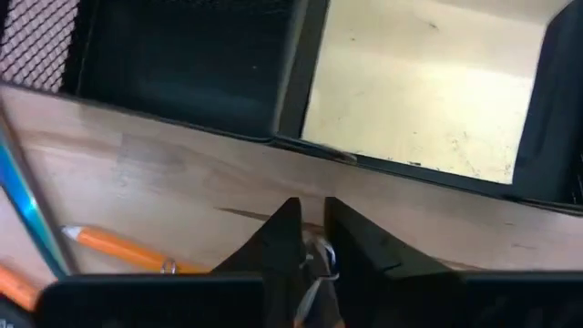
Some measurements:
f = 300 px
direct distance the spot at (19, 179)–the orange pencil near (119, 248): 5.8 cm
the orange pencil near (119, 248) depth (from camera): 12.8 cm
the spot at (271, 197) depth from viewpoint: 12.1 cm
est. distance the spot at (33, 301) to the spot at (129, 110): 9.6 cm
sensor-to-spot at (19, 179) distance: 13.4 cm
